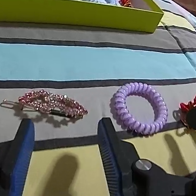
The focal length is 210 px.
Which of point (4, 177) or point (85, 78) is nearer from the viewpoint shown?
point (4, 177)

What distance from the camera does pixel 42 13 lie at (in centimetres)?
20.0

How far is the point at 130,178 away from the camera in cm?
8.1

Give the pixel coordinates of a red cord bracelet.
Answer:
[185,107]

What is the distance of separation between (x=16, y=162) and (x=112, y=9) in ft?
0.649

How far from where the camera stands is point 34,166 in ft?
0.416

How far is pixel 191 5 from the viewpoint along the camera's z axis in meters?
0.613

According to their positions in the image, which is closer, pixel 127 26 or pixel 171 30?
pixel 127 26

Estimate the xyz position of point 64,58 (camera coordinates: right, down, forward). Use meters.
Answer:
(-0.031, -0.036, 0.193)

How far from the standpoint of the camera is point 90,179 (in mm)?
135

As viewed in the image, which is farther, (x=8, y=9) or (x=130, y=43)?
(x=130, y=43)

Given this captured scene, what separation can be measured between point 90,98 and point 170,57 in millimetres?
141

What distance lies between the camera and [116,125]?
0.558 feet

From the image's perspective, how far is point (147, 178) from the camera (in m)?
0.077

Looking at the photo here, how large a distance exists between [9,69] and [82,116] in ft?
0.231

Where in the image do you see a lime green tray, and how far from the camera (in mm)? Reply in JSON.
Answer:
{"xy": [33, 11], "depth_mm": 193}

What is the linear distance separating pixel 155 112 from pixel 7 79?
132 mm

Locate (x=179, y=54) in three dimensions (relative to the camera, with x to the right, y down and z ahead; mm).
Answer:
(114, -56, 276)

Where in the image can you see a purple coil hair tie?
(141,113)

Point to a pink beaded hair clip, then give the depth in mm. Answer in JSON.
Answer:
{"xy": [50, 104], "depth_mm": 156}

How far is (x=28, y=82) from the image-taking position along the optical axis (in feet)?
0.532
